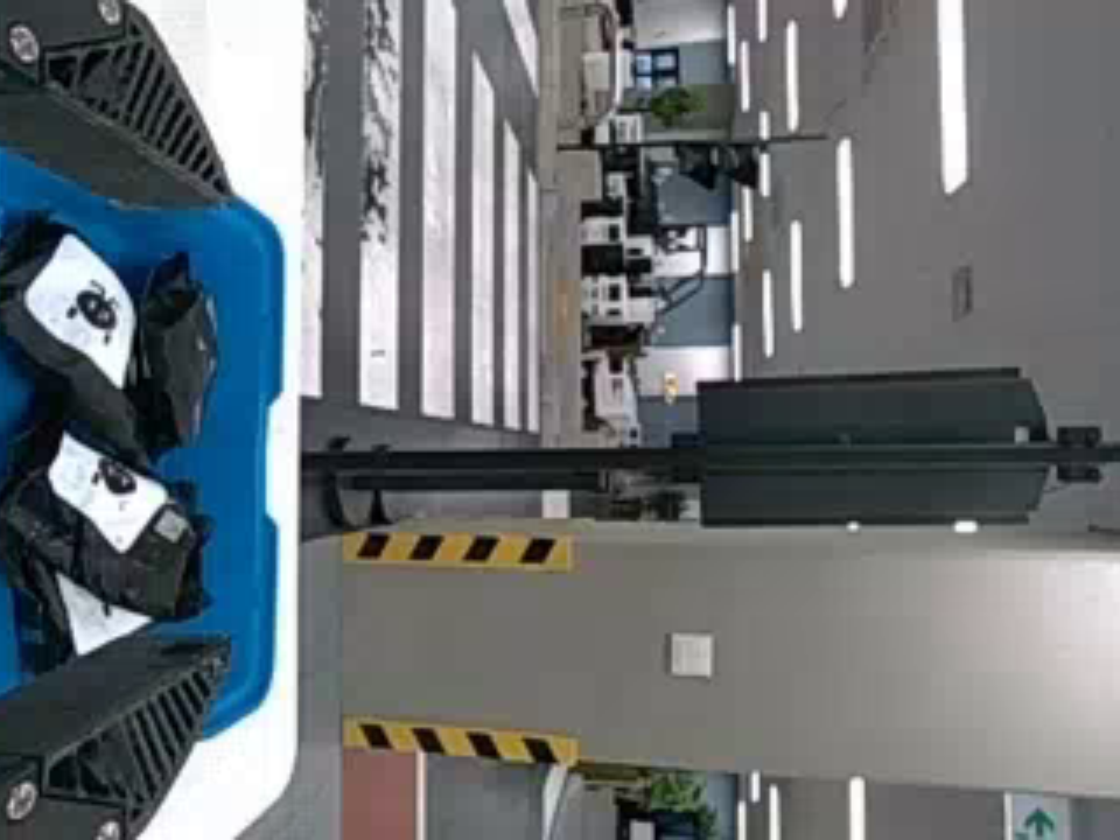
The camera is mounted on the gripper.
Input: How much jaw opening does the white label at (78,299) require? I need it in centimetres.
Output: about 6.0 cm
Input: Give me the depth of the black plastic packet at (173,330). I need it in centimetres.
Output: about 43.3 cm
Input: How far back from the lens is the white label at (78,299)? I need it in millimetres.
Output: about 381 mm
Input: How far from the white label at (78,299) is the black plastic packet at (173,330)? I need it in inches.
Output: about 2.3 in
